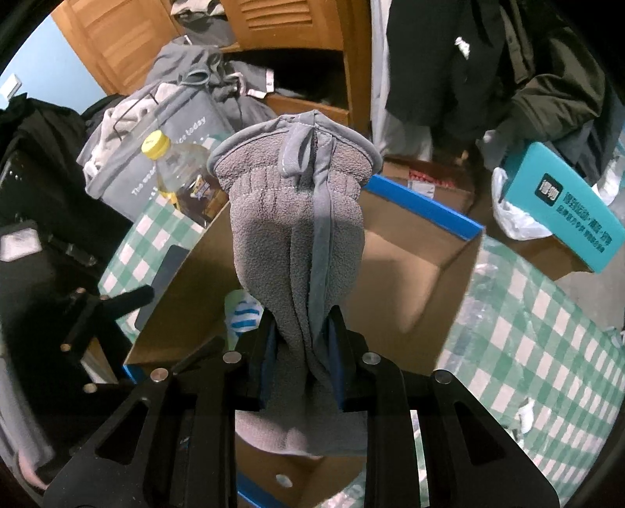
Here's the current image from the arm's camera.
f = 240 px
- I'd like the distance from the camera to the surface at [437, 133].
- Roughly 59cm.
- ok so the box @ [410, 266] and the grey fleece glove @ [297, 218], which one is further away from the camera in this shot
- The box.
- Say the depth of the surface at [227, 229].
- Roughly 24cm.
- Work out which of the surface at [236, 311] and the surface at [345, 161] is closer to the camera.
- The surface at [345, 161].
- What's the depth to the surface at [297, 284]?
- Roughly 10cm.
